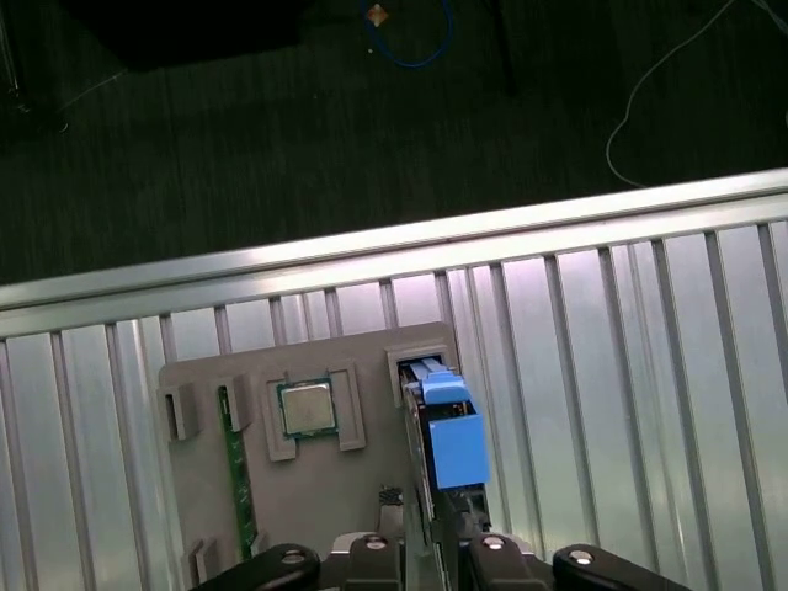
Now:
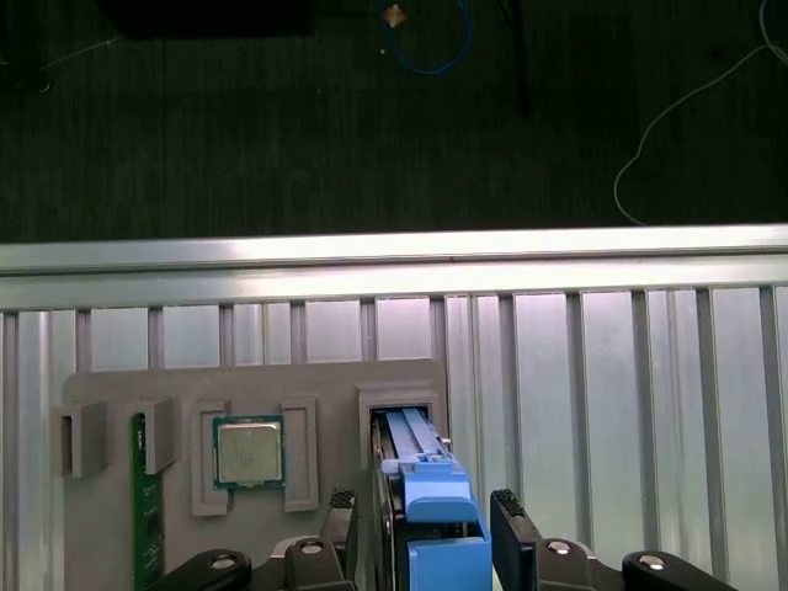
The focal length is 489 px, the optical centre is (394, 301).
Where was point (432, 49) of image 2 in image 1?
[417, 42]
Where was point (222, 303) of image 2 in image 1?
[270, 297]
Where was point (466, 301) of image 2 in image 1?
[463, 272]
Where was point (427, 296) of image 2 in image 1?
[432, 272]
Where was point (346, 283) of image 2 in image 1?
[366, 270]
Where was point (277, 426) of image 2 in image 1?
[327, 386]
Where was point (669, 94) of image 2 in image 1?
[650, 54]
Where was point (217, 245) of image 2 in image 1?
[259, 251]
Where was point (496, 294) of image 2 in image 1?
[487, 264]
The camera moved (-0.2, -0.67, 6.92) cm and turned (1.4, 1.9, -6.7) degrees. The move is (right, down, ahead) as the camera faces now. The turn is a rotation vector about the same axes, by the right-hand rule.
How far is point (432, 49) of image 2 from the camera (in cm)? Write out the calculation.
Match in image 1: (417, 42)
Lens distortion: small
Corrected for the turn = (417, 42) rotated by (-1.4, -1.9, 6.7) degrees = (430, 61)
Disparity in y = 61 - 49 = 12 px
Pixels from centre = 61 - 301 = -240 px
Depth = (focal length × move down - pixels from centre × move ahead) / disparity = (489 × (-0.67) - (-240) × 6.92) / 12 = (-327.63 - (-1660.8)) / 12 = 1333.17 / 12 = 111.1 cm
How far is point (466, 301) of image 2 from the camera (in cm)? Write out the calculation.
Match in image 1: (463, 272)
Lens distortion: small
Corrected for the turn = (463, 272) rotated by (-1.4, -1.9, 6.7) degrees = (449, 291)
Disparity in x = 449 - 466 = -17 px
Pixels from centre = 449 - 394 = 55 px
Depth = (focal length × move right - pixels from centre × move ahead) / disparity = (489 × (-0.2) - 55 × 6.92) / (-17) = (-97.8 - 380.6) / (-17) = -478.4 / (-17) = 28.1 cm
